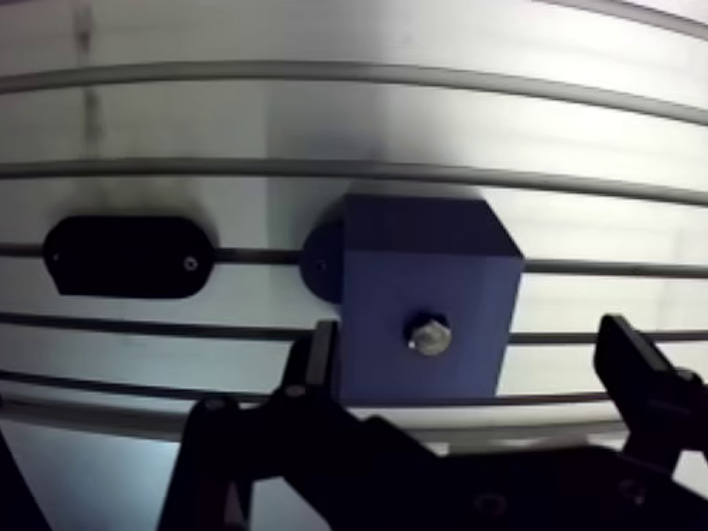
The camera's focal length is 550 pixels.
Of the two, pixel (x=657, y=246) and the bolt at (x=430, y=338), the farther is pixel (x=657, y=246).
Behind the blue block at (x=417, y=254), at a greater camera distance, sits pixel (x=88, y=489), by 14.6 cm.
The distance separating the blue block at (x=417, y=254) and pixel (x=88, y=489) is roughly 32.9 cm.
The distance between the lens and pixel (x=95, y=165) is 27.2 cm.
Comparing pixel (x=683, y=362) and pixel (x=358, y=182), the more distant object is pixel (x=683, y=362).
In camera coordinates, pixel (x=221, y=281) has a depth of 29.8 cm.
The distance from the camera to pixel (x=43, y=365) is 32.4 cm.
